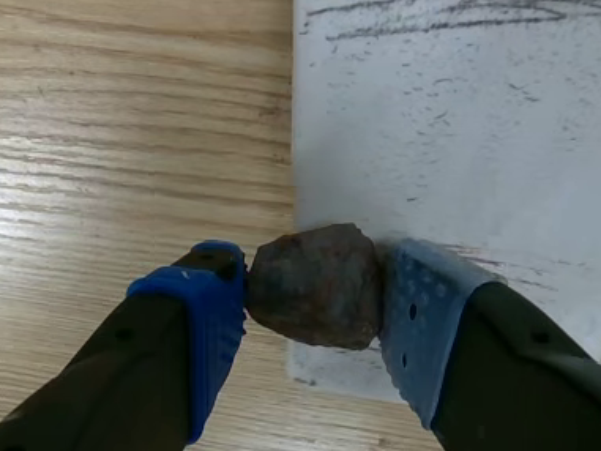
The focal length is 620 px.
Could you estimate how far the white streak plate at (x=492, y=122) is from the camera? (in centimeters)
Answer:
10.3 cm
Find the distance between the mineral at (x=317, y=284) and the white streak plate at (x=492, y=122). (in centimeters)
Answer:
4.7 cm
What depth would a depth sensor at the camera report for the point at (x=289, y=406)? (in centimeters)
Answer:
15.3 cm
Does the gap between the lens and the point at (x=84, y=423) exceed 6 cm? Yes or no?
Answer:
Yes
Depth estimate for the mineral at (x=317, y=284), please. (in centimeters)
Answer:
12.8 cm
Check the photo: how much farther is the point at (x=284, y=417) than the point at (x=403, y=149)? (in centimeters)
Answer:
4.8 cm
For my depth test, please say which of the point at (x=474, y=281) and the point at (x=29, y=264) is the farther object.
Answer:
The point at (x=29, y=264)
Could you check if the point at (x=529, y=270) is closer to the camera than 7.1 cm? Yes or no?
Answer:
No
